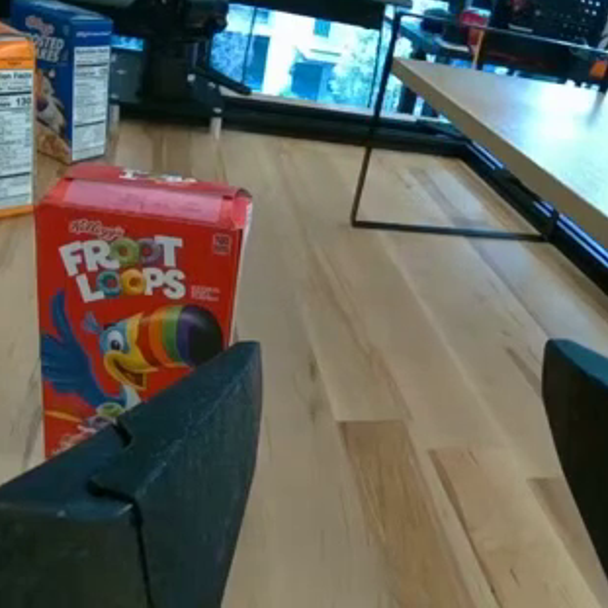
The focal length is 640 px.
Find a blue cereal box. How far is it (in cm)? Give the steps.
Position in the image: (71, 32)
Edge pixels: (60, 2), (60, 159)
Span in the image = 159 - 2 = 157 px
Physical span ≈ 12.8 cm
Distance = focal length * physical span / span in the image = 640 * 12.8 / 157 = 52.2 cm
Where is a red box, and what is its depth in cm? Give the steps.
Position in the image: (139, 235)
Edge pixels: (40, 310), (233, 310)
Span in the image = 233 - 40 = 193 px
Physical span ≈ 7.2 cm
Distance = focal length * physical span / span in the image = 640 * 7.2 / 193 = 23.9 cm
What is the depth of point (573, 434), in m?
0.092
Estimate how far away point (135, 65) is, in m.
0.772
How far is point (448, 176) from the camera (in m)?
0.743
